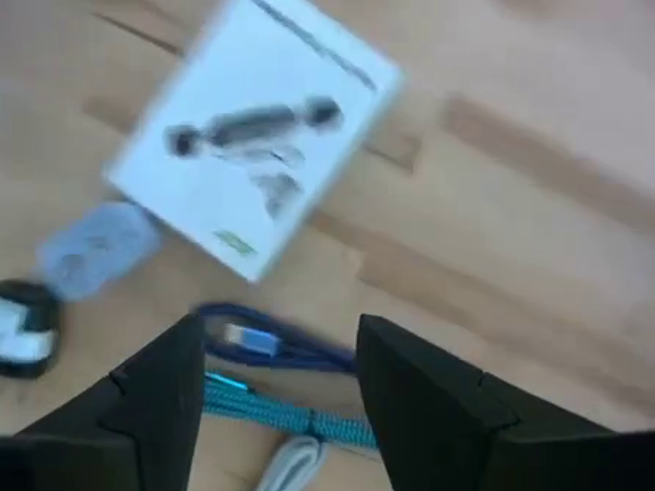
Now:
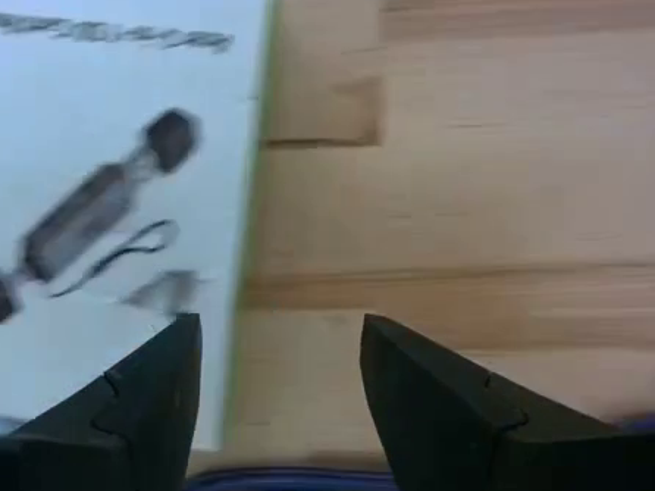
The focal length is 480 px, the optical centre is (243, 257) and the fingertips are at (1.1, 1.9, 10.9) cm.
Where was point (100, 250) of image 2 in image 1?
[256, 145]
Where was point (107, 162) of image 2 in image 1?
[286, 105]
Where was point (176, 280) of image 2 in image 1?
[285, 182]
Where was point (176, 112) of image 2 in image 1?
[334, 103]
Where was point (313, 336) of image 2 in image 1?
[329, 254]
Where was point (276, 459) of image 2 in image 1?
[274, 309]
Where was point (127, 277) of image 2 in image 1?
[262, 166]
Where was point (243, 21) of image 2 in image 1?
[383, 78]
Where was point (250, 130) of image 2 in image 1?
[361, 130]
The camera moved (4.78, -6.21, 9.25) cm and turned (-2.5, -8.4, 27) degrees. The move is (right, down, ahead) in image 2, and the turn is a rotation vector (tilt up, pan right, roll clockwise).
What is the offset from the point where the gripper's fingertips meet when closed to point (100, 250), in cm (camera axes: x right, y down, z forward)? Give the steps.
Same point in image 1: (256, 145)
Lens distortion: small
With the camera's turn undone = (256, 145) rotated by (2.5, 8.4, -27) degrees = (267, 113)
Parallax in x = 267 - 100 = 167 px
Pixels from centre = 267 - 243 = 24 px
Depth = (focal length × move right - pixels from centre × move ahead) / parallax = (480 × 4.78 - 24 × 9.25) / 167 = (2294.4 - 222) / 167 = 2072.4 / 167 = 12.4 cm
Right of the camera = (x - centre x) × depth / focal length = (100 - 243) × 12.4 / 480 = -3.7 cm
Down from the camera = (y - centre y) × depth / focal length = (250 - 257) × 12.4 / 480 = -0.2 cm
Offset = (right, down, depth) - fingertips = (-3.7, -0.2, 12.4) - (1.1, 1.9, 10.9) = (-4.8, -2.1, 1.5) cm
Would the fingertips close on that exact spot? no
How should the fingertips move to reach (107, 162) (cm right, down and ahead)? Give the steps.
Same point in image 1: (286, 105)
Lens distortion: small
With the camera's turn undone = (286, 105) rotated by (2.5, 8.4, -27) degrees = (275, 61)
Parallax in x = 275 - 107 = 168 px
Pixels from centre = 275 - 243 = 32 px
Depth = (focal length × move right - pixels from centre × move ahead) / parallax = (480 × 4.78 - 32 × 9.25) / 168 = (2294.4 - 296) / 168 = 1998.4 / 168 = 11.9 cm
Right of the camera = (x - centre x) × depth / focal length = (107 - 243) × 11.9 / 480 = -3.4 cm
Down from the camera = (y - centre y) × depth / focal length = (162 - 257) × 11.9 / 480 = -2.4 cm
Offset = (right, down, depth) - fingertips = (-3.4, -2.4, 11.9) - (1.1, 1.9, 10.9) = (-4.5, -4.3, 1.0) cm
Would the fingertips close on that exact spot? no
